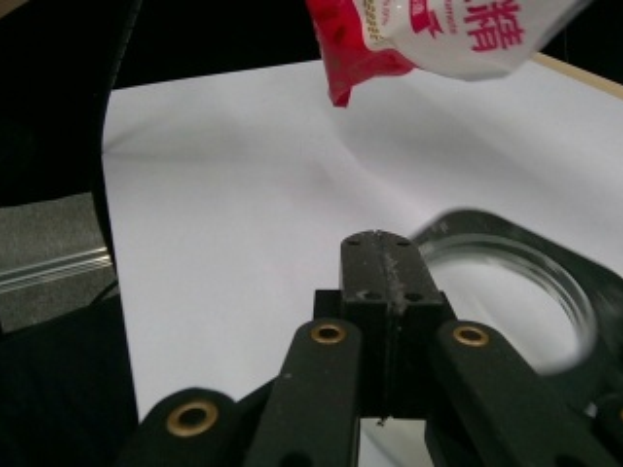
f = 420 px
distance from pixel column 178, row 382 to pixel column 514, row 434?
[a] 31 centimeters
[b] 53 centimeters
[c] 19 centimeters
[c] 19 centimeters
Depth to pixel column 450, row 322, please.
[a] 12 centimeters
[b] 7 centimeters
[b] 7 centimeters
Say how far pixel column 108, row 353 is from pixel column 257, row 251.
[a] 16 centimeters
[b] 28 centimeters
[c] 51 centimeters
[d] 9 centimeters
[a] 16 centimeters
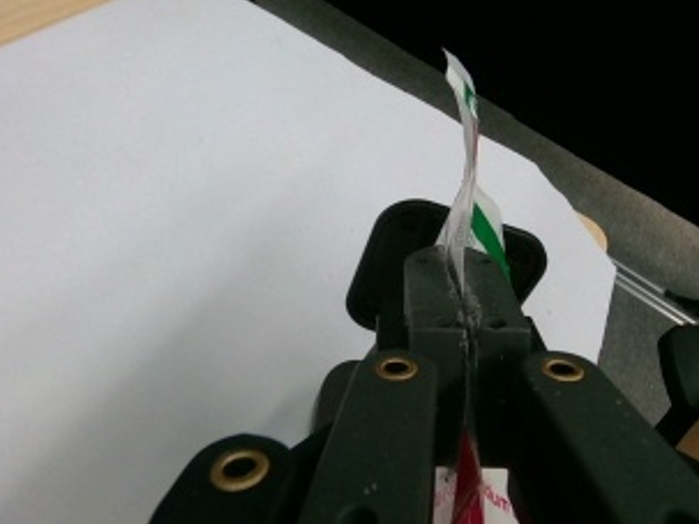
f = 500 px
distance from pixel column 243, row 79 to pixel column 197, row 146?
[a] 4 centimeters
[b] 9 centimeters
[b] 9 centimeters
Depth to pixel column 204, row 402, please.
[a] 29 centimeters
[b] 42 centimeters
[a] 29 centimeters
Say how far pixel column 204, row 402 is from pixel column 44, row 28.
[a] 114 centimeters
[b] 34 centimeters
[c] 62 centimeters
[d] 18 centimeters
[b] 34 centimeters
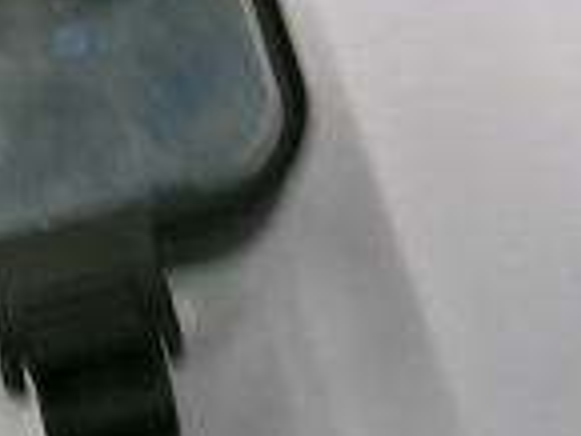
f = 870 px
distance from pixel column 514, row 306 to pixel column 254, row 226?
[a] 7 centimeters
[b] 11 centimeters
[b] 11 centimeters
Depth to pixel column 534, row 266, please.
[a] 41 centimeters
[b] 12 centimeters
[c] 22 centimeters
[c] 22 centimeters
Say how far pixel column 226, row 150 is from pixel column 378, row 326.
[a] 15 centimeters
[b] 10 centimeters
[b] 10 centimeters
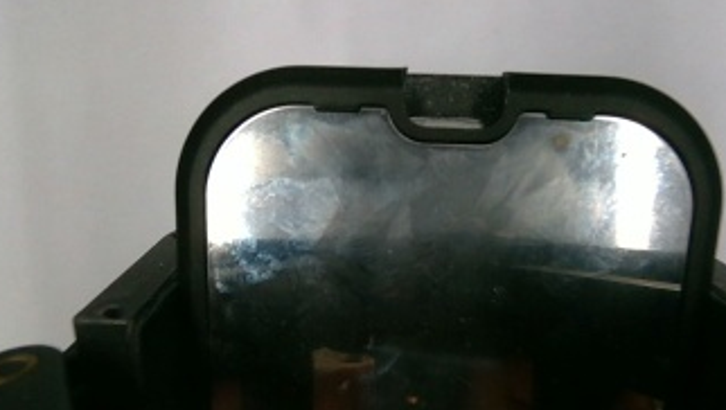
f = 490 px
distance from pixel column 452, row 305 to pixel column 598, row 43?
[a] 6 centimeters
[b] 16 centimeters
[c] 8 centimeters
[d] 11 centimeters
[b] 16 centimeters
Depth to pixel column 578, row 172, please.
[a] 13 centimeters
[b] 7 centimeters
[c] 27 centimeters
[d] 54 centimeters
[b] 7 centimeters
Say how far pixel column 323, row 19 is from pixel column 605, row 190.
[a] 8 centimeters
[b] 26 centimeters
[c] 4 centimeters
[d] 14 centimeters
[d] 14 centimeters
